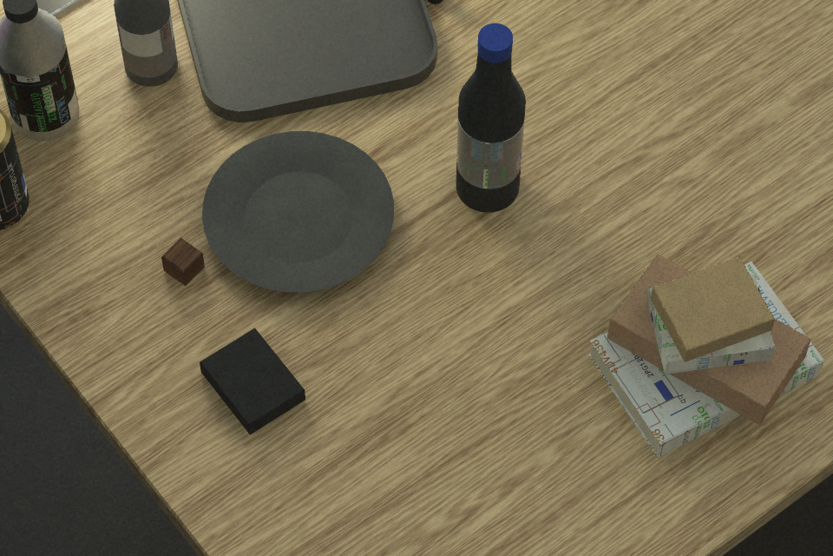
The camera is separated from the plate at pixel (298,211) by 2.15m.
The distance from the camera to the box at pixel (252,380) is 2.04m.
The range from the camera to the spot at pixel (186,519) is 1.99m.
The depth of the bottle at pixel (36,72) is 2.10m.
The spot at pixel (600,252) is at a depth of 2.13m.
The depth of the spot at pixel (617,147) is 2.19m.
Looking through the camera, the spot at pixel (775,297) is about 2.08m away.
